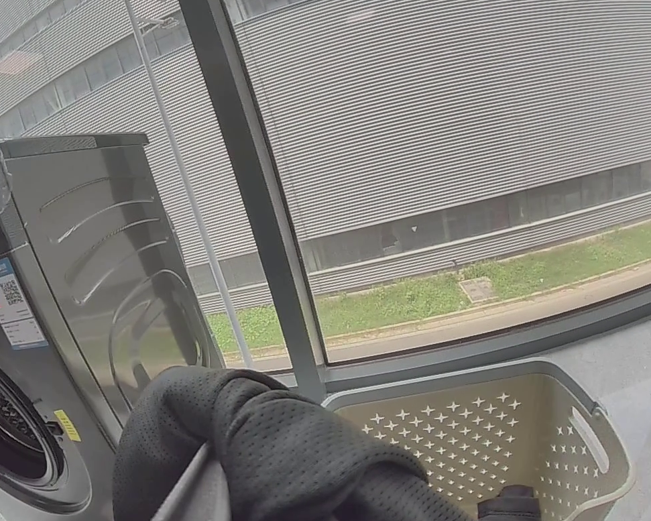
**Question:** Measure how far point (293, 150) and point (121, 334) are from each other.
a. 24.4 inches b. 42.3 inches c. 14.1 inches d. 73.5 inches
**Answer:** a

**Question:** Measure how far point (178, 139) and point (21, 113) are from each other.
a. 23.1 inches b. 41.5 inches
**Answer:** a

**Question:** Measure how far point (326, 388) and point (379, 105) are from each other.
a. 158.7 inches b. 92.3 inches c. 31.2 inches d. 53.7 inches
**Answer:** c

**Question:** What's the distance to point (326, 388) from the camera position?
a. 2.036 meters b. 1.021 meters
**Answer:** b

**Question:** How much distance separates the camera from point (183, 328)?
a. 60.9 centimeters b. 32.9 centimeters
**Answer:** a

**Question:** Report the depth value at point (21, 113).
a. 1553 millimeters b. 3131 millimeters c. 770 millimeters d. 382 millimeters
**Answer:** c

